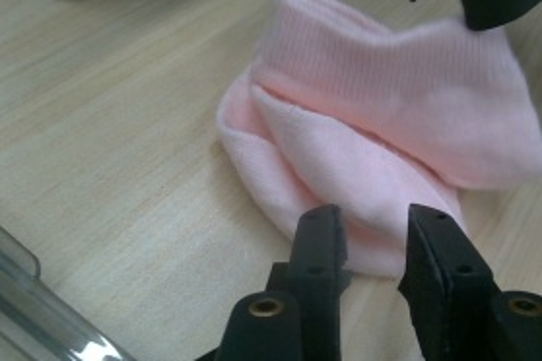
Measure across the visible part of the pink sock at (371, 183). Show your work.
Real size: about 6.4 cm
Edges: (354, 269), (403, 32)
Size in pixels = sqrt((403 - 354)^2 + (269 - 32)^2) = 242 px
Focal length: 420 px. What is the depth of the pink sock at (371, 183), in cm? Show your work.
Depth = focal length * real size / size in pixels = 420 * 6.4 / 242 = 11.1 cm
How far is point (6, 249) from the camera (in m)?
0.100
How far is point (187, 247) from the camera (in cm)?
11.7
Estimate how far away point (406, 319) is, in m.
0.128
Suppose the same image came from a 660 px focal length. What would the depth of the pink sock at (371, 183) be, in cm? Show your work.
Depth = focal length * real size / size in pixels = 660 * 6.4 / 242 = 17.5 cm
